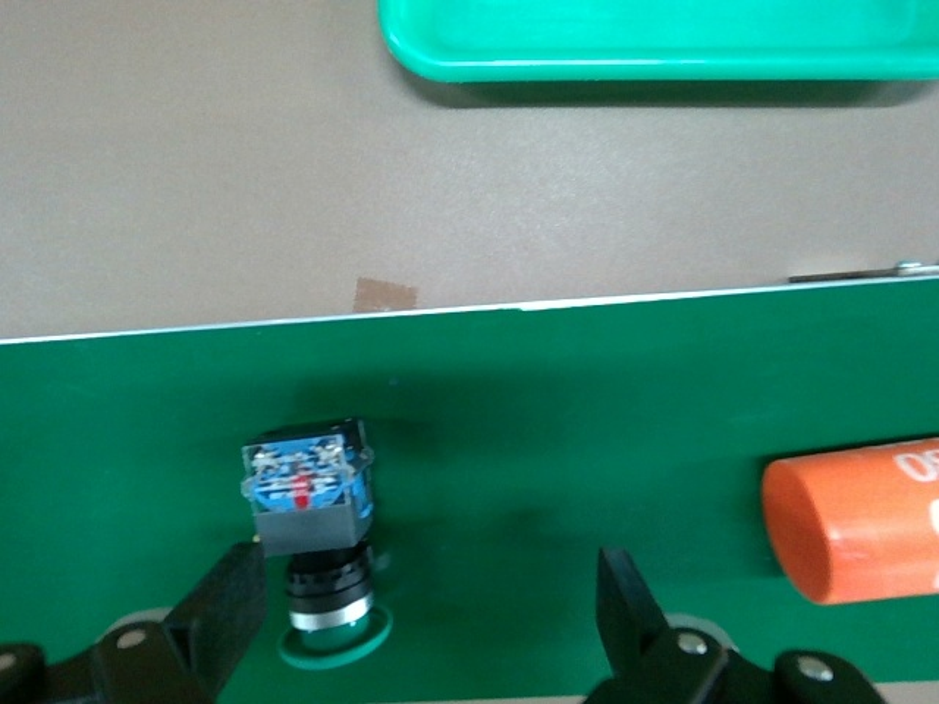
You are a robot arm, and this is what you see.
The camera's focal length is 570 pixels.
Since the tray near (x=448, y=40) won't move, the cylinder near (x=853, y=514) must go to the left in the image to meet it.
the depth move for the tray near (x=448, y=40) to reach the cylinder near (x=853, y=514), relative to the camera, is closer
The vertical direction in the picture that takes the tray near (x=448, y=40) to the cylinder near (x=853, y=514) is down.
